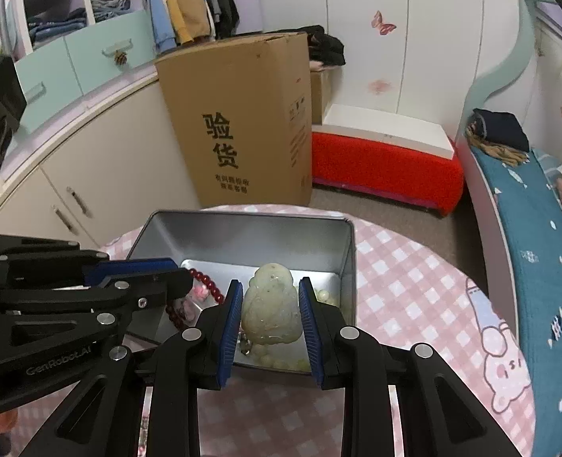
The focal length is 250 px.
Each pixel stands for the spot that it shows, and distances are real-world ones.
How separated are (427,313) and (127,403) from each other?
204mm

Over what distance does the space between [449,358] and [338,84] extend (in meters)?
1.361

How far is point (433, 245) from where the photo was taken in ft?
3.404

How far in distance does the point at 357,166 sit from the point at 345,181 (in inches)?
4.64

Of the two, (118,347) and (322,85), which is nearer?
(118,347)

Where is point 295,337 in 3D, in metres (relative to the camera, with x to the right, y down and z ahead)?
(0.008, 0.053, 0.113)

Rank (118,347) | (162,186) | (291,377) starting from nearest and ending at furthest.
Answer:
(118,347), (291,377), (162,186)

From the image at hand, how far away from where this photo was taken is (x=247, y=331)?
115mm

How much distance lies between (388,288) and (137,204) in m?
0.866

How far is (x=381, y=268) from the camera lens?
20.0 cm

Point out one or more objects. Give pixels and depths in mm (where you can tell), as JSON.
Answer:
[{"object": "silver tin box", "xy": [346, 259]}, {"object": "pale jade pendant", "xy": [271, 311], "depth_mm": 115}]

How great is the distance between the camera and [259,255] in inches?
7.70

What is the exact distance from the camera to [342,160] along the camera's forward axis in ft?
3.638

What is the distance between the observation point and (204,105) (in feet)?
2.320

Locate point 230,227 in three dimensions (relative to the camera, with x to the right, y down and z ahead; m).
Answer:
(-0.035, -0.001, 0.171)

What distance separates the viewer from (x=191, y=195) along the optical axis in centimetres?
107.5

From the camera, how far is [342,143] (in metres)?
1.039

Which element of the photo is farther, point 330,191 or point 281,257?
point 330,191
